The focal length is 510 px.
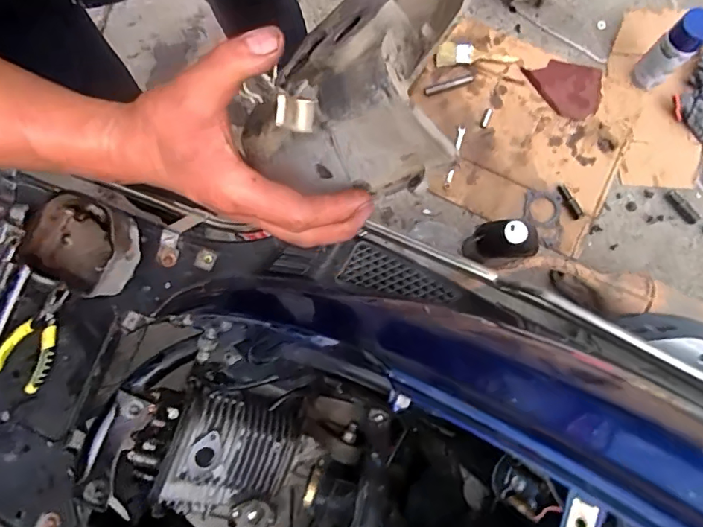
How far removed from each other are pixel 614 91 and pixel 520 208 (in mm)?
343

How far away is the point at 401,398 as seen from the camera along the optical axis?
1.082 feet

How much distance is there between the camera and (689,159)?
3.335 feet

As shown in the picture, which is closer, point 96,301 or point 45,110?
point 45,110

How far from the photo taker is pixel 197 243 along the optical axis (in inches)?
27.78

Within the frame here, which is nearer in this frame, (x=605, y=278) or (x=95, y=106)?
(x=95, y=106)

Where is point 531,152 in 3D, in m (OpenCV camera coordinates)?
(0.392, -0.242, 1.061)

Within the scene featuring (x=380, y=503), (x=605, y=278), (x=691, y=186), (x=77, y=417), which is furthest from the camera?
(x=691, y=186)

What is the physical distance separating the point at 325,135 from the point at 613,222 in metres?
0.93

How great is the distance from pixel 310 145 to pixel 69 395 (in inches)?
22.82

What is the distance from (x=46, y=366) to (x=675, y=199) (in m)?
1.15

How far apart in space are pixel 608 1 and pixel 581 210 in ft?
1.77

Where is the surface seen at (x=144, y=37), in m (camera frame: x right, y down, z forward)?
(-0.474, -0.524, 1.155)

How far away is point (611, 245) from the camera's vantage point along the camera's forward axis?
101.2 centimetres

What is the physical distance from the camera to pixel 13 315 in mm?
732

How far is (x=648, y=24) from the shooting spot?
1132 mm

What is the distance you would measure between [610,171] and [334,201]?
0.95 m

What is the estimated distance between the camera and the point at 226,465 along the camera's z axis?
62.8 centimetres

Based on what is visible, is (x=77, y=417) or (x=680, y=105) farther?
(x=680, y=105)

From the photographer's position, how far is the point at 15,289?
2.420ft

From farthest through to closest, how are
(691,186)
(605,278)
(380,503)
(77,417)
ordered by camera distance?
(691,186), (605,278), (77,417), (380,503)

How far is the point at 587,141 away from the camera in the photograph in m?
1.05

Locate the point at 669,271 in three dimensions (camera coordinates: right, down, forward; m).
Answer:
(0.638, 0.014, 0.982)
